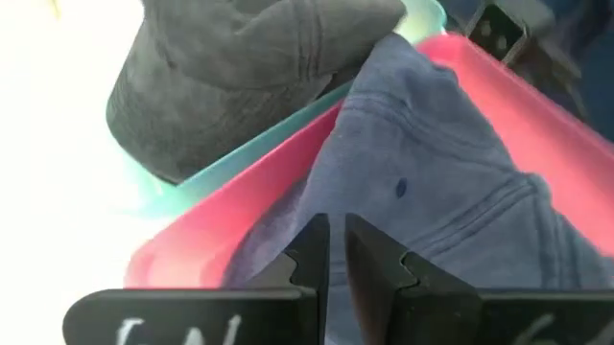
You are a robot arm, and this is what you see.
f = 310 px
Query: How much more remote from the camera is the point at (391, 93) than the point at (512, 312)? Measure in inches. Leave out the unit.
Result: 4.8
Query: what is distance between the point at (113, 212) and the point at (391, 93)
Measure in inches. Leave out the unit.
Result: 9.6
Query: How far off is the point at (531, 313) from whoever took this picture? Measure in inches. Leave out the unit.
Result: 1.4
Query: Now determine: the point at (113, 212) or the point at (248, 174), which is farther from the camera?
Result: point at (113, 212)
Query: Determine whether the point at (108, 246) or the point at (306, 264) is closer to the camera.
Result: point at (306, 264)
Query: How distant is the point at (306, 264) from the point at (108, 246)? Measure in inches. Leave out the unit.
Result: 9.7
